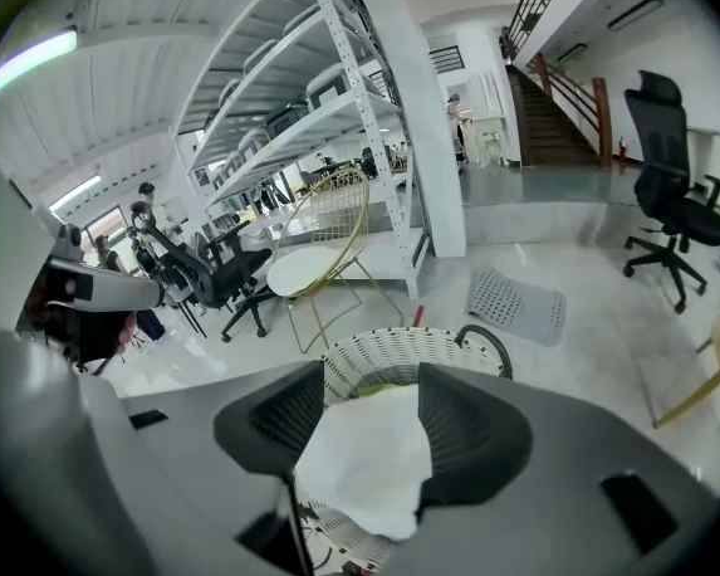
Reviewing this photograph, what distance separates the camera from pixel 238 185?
133.4 centimetres

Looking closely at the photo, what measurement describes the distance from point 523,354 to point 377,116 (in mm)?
1438

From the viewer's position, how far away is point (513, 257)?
3.272 ft

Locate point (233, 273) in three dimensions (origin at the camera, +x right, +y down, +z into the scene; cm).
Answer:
(-81.8, -8.2, 110.0)

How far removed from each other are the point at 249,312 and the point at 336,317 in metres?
0.94

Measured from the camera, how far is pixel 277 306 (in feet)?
4.94

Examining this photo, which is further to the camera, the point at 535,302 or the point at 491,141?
the point at 491,141

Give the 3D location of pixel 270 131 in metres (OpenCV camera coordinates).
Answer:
(-0.556, -0.934, 0.877)

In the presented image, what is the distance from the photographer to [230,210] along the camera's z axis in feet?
14.24

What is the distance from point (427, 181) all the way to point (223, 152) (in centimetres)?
193.5

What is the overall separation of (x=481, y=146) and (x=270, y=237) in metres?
3.61

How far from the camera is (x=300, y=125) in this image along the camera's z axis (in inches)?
26.34

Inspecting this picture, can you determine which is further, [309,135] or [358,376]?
[309,135]

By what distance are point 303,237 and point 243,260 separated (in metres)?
1.05

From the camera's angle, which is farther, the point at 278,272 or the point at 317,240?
the point at 317,240

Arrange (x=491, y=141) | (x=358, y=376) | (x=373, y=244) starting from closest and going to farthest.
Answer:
(x=358, y=376), (x=373, y=244), (x=491, y=141)

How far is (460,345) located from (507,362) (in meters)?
0.11

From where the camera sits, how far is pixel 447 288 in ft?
3.33

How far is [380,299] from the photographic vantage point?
1142mm

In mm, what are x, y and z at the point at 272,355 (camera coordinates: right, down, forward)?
(-525, 405, 1061)

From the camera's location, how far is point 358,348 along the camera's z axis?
439 millimetres

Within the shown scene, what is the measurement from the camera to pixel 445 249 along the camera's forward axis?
123.3cm

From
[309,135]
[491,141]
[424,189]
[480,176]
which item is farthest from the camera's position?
[491,141]
